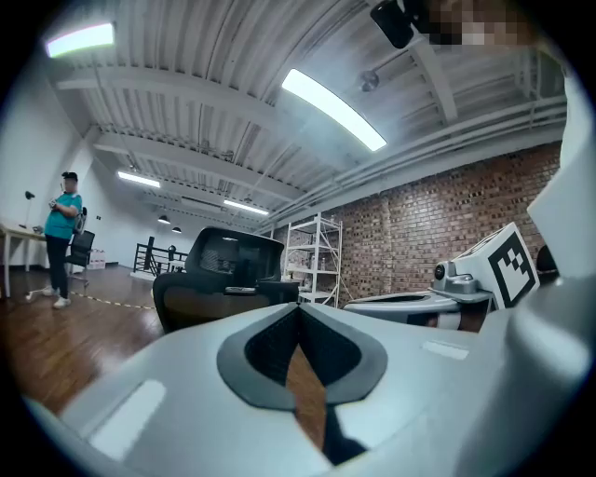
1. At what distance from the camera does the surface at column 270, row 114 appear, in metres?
About 1.42 m
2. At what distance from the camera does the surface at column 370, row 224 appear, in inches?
About 89 in
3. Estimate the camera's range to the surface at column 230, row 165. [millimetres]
About 2640 mm
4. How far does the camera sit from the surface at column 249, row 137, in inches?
About 79 in
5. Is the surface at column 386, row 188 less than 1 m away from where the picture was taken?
No
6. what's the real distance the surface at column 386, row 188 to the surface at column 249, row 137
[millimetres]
About 2466 mm
